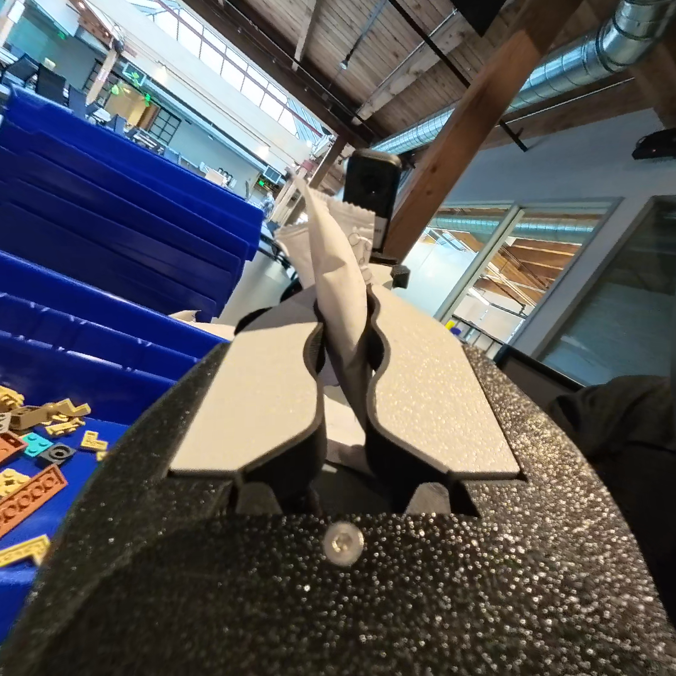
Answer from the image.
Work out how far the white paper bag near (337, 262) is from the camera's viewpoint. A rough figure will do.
0.1 m.
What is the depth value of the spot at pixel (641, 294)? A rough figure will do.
1.9 m.
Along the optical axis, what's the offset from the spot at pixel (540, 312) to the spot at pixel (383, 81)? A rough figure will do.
2.1 m.
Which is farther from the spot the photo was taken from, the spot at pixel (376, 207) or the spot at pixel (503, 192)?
The spot at pixel (503, 192).
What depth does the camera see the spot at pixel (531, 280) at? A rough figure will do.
3.8 m.
